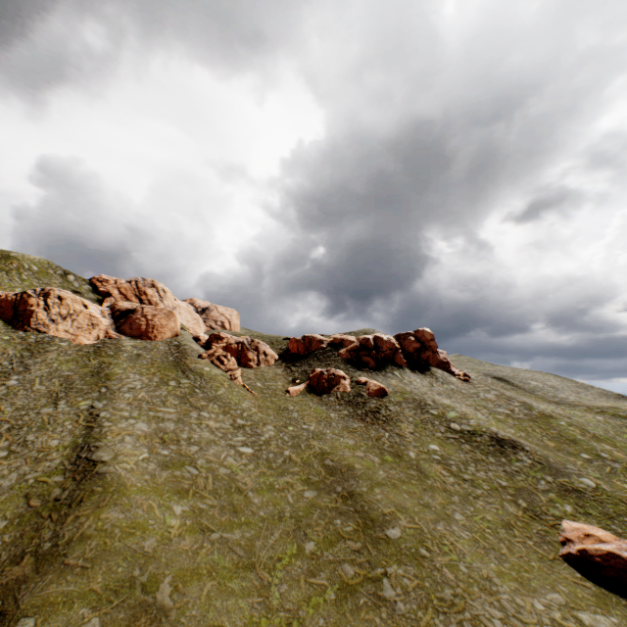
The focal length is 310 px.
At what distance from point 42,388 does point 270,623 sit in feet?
102

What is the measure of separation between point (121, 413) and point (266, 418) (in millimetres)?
15157

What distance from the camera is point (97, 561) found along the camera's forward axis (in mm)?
17297

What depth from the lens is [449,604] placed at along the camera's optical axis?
1822cm

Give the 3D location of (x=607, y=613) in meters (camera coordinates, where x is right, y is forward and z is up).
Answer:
(18.30, 19.48, -18.66)

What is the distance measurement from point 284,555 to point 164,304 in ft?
214

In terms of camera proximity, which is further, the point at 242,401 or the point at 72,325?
the point at 72,325

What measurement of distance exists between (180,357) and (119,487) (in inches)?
964

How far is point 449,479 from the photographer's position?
30531mm

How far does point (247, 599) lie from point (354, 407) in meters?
26.5

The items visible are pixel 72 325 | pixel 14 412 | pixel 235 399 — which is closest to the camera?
pixel 14 412

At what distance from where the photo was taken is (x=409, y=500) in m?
26.5

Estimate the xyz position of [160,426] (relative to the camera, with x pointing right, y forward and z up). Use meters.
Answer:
(-14.77, 30.20, -10.90)

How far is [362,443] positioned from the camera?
34625 millimetres

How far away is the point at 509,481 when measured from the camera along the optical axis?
31094 millimetres

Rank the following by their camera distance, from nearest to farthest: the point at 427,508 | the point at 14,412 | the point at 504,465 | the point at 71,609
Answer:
1. the point at 71,609
2. the point at 427,508
3. the point at 14,412
4. the point at 504,465

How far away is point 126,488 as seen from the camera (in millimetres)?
22047

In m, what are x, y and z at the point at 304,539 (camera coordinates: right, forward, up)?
(-0.65, 21.97, -15.82)

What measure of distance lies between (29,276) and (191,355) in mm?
38235

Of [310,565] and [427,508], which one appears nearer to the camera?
[310,565]

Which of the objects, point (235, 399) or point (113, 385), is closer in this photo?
point (113, 385)

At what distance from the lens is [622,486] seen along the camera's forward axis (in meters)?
31.5

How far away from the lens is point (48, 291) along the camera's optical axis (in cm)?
4781
